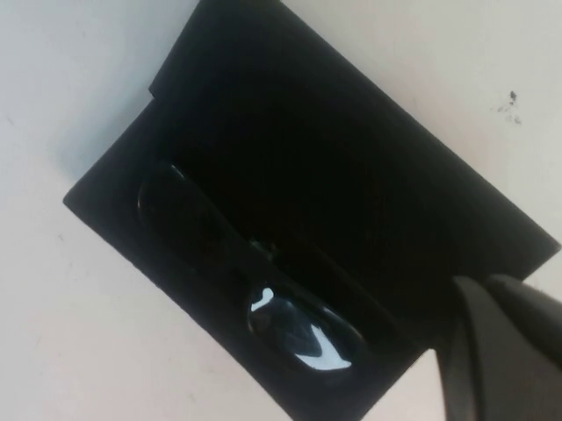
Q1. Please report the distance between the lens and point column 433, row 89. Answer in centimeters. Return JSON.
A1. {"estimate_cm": 27.6}

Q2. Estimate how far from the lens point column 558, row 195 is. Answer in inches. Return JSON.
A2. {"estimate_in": 10.5}

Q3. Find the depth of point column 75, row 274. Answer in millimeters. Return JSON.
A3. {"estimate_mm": 284}

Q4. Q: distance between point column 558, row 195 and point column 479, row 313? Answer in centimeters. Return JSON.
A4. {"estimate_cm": 20.0}

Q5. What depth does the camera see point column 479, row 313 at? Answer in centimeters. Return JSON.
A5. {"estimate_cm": 9.7}

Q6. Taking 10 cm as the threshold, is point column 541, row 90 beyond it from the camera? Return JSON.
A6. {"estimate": true}

